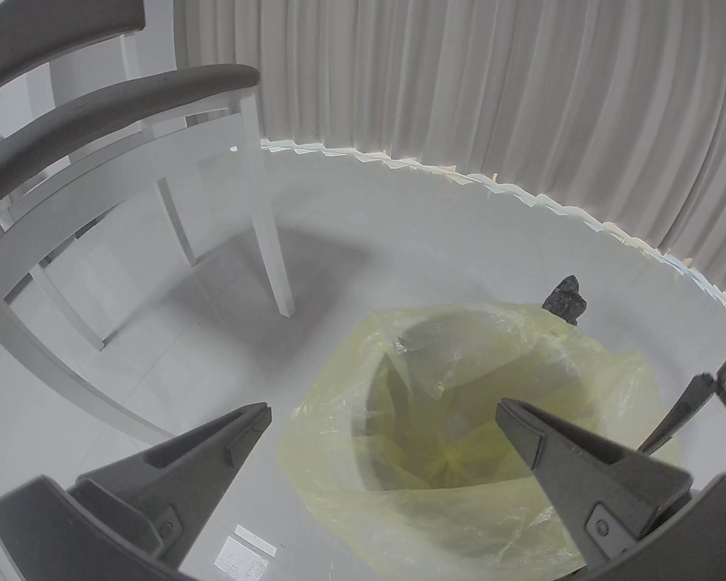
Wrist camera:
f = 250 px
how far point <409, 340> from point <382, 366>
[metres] ~0.03 metres.
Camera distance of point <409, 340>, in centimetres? ~21 centimetres.
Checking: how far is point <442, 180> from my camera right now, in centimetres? ~112 centimetres.
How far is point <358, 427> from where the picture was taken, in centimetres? ~15 centimetres.
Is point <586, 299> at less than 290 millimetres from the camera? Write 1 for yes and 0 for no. 0
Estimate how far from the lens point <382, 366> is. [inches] ~8 inches.
